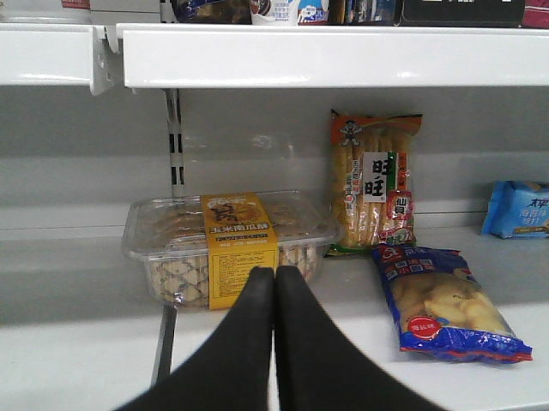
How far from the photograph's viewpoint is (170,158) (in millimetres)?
617

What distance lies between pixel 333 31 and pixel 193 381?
0.20 m

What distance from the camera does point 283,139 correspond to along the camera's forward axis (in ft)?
2.06

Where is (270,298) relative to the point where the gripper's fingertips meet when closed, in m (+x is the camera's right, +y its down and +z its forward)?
(-0.001, -0.006, -0.024)

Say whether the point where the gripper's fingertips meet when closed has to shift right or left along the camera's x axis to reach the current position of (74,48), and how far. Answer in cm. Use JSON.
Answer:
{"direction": "left", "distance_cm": 10.8}

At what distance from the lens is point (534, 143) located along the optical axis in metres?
0.69

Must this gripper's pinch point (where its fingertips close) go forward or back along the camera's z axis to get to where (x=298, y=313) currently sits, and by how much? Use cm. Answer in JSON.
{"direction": "back", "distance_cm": 3.1}

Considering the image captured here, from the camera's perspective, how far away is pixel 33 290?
1.686ft

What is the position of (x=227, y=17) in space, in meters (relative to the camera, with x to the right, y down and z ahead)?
(-0.052, -0.189, 0.454)

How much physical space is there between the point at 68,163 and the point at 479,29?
0.55 meters

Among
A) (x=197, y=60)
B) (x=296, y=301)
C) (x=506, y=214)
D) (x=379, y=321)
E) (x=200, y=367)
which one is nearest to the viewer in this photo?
(x=200, y=367)

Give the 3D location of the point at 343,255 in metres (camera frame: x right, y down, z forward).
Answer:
(0.096, 0.089, 0.604)

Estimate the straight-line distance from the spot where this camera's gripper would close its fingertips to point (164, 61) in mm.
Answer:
143

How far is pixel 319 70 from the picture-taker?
22.3 cm

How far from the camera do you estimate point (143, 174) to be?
2.035 feet

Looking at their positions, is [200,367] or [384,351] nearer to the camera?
[200,367]

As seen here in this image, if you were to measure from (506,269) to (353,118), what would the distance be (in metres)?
0.29

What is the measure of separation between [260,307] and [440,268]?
459 millimetres

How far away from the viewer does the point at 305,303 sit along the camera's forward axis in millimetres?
94

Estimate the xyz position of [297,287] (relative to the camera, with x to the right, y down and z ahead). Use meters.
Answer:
(0.005, 0.023, 0.102)

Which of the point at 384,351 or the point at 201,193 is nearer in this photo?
the point at 384,351

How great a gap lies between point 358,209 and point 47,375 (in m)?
0.41

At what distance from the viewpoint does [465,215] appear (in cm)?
71.3

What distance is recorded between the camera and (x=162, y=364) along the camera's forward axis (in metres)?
0.41

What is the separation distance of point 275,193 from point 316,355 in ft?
1.66

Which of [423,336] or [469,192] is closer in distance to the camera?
[423,336]

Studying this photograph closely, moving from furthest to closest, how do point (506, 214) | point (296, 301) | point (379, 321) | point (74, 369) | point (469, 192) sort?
point (469, 192)
point (506, 214)
point (379, 321)
point (74, 369)
point (296, 301)
